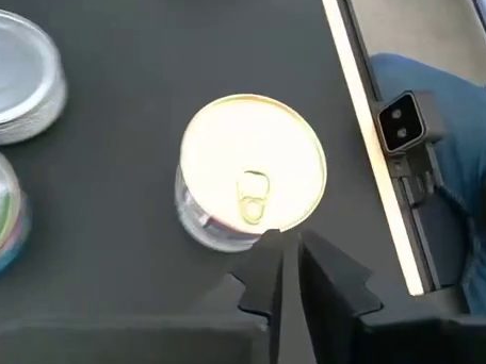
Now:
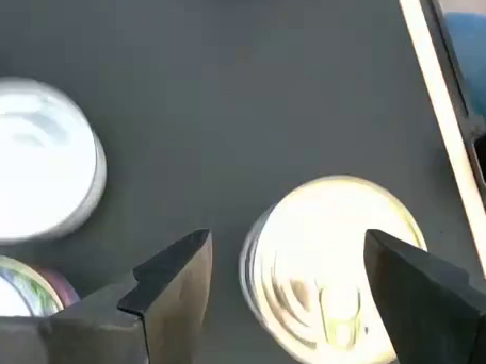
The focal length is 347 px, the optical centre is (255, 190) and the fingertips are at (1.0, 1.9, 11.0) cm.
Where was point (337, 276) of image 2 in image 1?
[253, 164]
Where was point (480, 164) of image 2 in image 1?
[383, 132]
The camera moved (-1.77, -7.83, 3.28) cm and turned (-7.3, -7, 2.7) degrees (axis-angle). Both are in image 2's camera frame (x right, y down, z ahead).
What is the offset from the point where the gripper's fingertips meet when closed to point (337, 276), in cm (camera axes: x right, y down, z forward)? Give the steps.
In image 1: (253, 164)
Lens distortion: small
With the camera's turn undone = (253, 164) rotated by (7.3, 7, -2.7) degrees = (294, 118)
Disparity in y = 118 - 276 = -158 px
Pixels from centre = 118 - 190 = -72 px
Depth = (focal length * move down - pixels from centre * move ahead) / disparity = (347 * (-7.83) - (-72) * 3.28) / (-158) = (-2717.01 - (-236.16)) / (-158) = -2480.85 / (-158) = 15.7 cm
Right of the camera = (x - centre x) * depth / focal length = (337 - 255) * 15.7 / 347 = 3.7 cm
Down from the camera = (y - centre y) * depth / focal length = (276 - 190) * 15.7 / 347 = 3.9 cm
From the fingertips = (right, down, depth) - fingertips = (3.7, 3.9, 15.7) - (1.0, 1.9, 11.0) = (2.7, 2.0, 4.7) cm
If I closed now, would that point be between the fingertips? no
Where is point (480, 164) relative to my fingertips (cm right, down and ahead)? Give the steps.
In image 1: (383, 132)
Lens distortion: small
With the camera's turn undone = (383, 132) rotated by (7.3, 7, -2.7) degrees = (435, 73)
Disparity in y = 73 - 164 = -91 px
Pixels from centre = 73 - 190 = -117 px
Depth = (focal length * move down - pixels from centre * move ahead) / disparity = (347 * (-7.83) - (-117) * 3.28) / (-91) = (-2717.01 - (-383.76)) / (-91) = -2333.25 / (-91) = 25.6 cm
Right of the camera ≈ 16.8 cm
Down from the camera ≈ -1.9 cm
From the fingertips = (right, down, depth) - fingertips = (16.8, -1.9, 25.6) - (1.0, 1.9, 11.0) = (15.8, -3.8, 14.6) cm
If I closed now, would that point be between the fingertips? no
